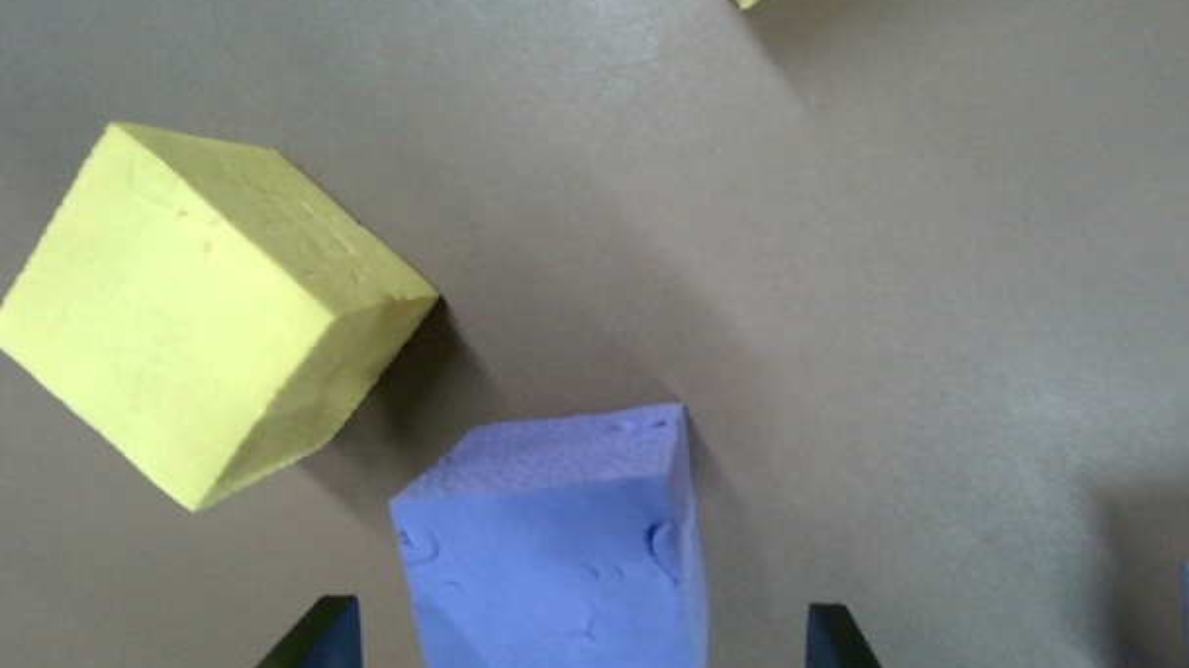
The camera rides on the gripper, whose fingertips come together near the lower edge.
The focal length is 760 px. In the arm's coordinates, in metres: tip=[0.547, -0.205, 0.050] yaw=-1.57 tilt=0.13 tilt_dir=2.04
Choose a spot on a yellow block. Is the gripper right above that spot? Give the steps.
Yellow block: pixel (198, 302)
Where the gripper would land: (585, 642)
Offset right in the image ≈ -0.079 m
Offset up in the image ≈ 0.075 m
Image right, in the arm's axes = (cos(yaw), sin(yaw)) = (cos(-1.57), sin(-1.57)) = (0.001, -1.000)
Image up, in the arm's axes = (-sin(yaw), cos(yaw)) = (1.000, 0.001)
Move = offset right × image right + offset up × image up = -0.079 × (0.001, -1.000) + 0.075 × (1.000, 0.001) = (0.075, 0.079) m
Target = tip + move = (0.547, -0.205) + (0.075, 0.079) = (0.622, -0.126) m
Distance to move = √(0.075² + 0.079²) = 0.109 m
Lined up (within 0.02 m)? 0.109 ≥ 0.02, so no
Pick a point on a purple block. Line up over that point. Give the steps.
Purple block: pixel (551, 547)
Where the gripper would land: (585, 642)
Offset right in the image ≈ -0.006 m
Offset up in the image ≈ 0.023 m
Image right, in the arm's axes = (cos(yaw), sin(yaw)) = (cos(-1.57), sin(-1.57)) = (0.001, -1.000)
Image up, in the arm's axes = (-sin(yaw), cos(yaw)) = (1.000, 0.001)
Move = offset right × image right + offset up × image up = -0.006 × (0.001, -1.000) + 0.023 × (1.000, 0.001) = (0.023, 0.006) m
Target = tip + move = (0.547, -0.205) + (0.023, 0.006) = (0.570, -0.199) m
Distance to move = √(0.023² + 0.006²) = 0.024 m
Lined up before moving (within 0.02 m)? 0.024 ≥ 0.02, so no
